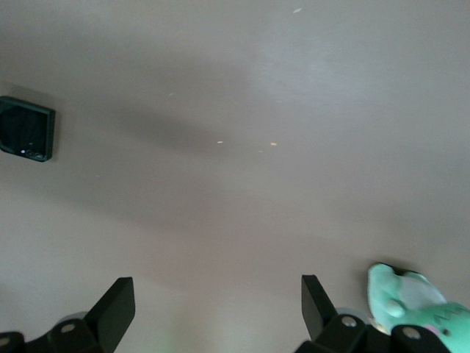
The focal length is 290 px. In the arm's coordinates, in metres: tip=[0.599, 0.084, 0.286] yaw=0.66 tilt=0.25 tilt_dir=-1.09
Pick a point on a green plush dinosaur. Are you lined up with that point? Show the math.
Green plush dinosaur: pixel (404, 298)
Where the gripper would land: (236, 150)
Gap right in the picture ≈ 0.260 m
Gap up in the picture ≈ -0.215 m
Picture right, in the arm's axes = (cos(yaw), sin(yaw)) = (cos(0.66), sin(0.66)) = (0.790, 0.613)
Picture up, in the arm's axes = (-sin(yaw), cos(yaw)) = (-0.613, 0.790)
Move = gap right * picture right + gap up * picture up = 0.260 * (0.790, 0.613) + (-0.215) * (-0.613, 0.790) = (0.337, -0.010) m
Goal = tip + move = (0.599, 0.084) + (0.337, -0.010) = (0.936, 0.074) m
Distance to move = sqrt(0.337^2 + (-0.010)^2) = 0.337 m
Lined up (within 0.02 m)? 0.337 >= 0.02, so no
